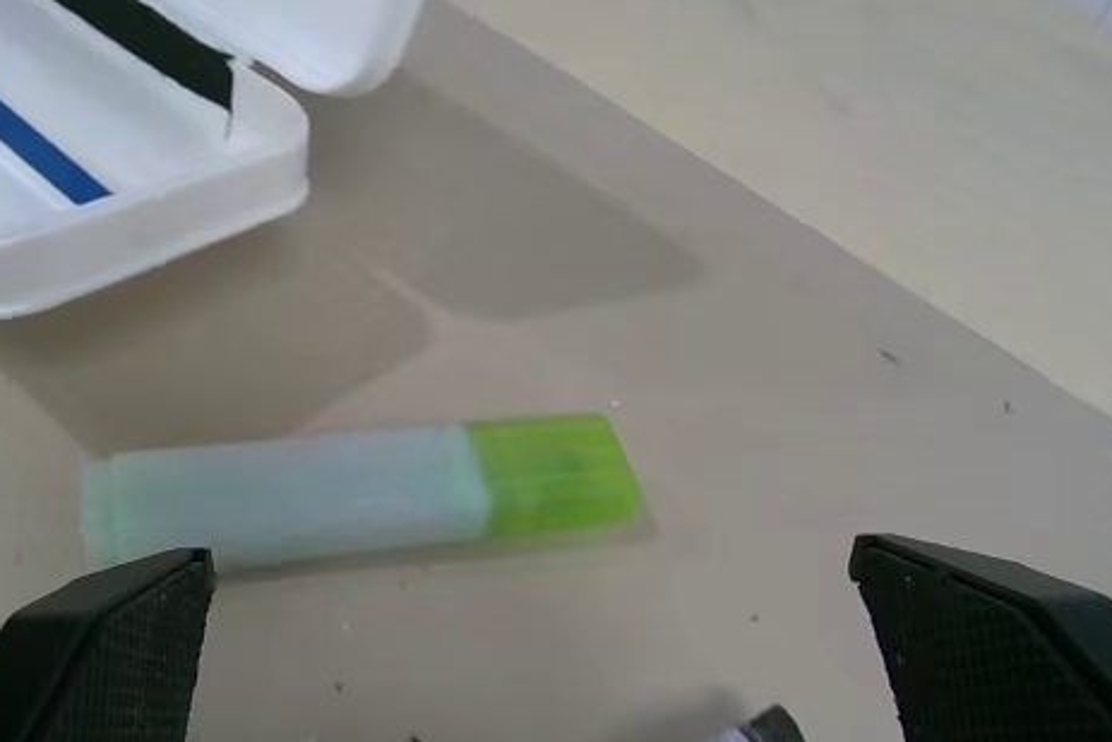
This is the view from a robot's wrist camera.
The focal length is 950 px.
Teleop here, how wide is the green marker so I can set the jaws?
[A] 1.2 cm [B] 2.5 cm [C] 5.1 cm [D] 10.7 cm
B
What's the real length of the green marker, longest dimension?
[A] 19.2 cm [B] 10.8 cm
B
